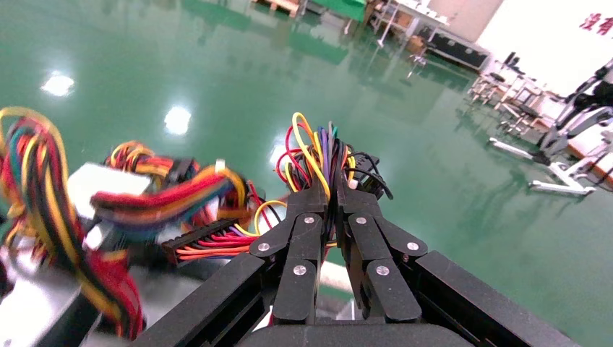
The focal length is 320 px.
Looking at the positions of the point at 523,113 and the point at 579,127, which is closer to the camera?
the point at 579,127

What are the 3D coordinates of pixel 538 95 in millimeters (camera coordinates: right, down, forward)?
(3558, -1265, 4820)

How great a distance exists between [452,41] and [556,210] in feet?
13.149

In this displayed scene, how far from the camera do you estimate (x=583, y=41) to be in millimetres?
4717

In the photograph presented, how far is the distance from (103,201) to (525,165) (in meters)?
4.723

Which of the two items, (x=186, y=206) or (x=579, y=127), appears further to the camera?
(x=579, y=127)

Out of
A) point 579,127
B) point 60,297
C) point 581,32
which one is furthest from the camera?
point 581,32

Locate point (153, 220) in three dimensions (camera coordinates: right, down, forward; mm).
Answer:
(-113, 32, 229)

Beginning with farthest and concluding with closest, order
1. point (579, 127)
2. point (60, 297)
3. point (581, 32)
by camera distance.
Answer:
point (581, 32) → point (579, 127) → point (60, 297)

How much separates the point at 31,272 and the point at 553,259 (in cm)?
332.7

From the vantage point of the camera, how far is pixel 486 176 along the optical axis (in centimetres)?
336.8

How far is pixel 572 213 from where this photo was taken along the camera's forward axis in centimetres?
340.0

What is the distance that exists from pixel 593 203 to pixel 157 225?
5.004 meters

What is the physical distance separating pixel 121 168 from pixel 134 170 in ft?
0.053

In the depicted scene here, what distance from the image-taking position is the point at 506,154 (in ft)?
13.320

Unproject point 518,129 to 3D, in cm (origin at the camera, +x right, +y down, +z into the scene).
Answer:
(313.0, -70.3, 465.5)

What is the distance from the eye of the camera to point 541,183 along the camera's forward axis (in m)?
3.528

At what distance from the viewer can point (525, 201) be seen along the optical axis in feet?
10.616

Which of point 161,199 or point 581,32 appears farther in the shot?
point 581,32

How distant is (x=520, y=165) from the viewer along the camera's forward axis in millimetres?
3911

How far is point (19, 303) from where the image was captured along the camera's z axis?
0.203 m

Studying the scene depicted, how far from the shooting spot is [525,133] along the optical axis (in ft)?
15.205

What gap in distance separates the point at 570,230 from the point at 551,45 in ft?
12.045
